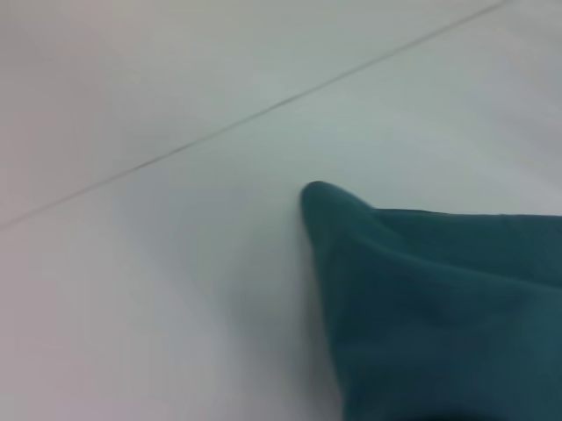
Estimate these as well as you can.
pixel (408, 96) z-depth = 0.458 m.
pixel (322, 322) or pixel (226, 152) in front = Pixel (322, 322).
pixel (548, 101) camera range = 0.473 m.
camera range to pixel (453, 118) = 0.439 m.
